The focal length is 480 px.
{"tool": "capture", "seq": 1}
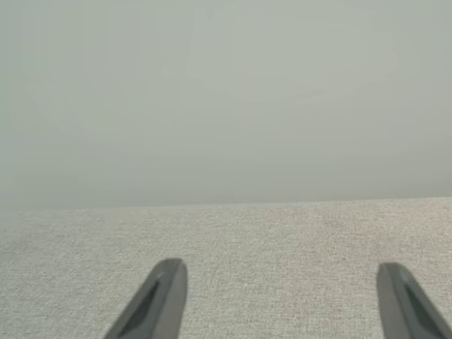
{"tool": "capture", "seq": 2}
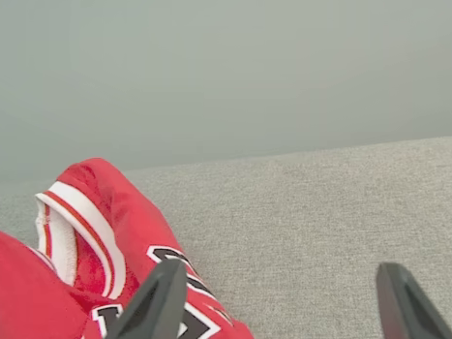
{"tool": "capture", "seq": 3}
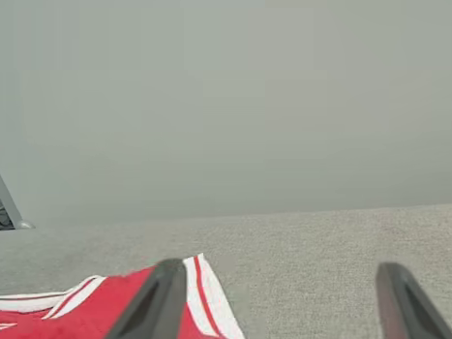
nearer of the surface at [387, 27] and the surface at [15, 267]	the surface at [15, 267]
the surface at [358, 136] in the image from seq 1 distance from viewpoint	64.0 cm
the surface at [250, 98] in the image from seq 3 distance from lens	66.0 cm
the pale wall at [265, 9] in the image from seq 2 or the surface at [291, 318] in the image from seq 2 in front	the surface at [291, 318] in the image from seq 2
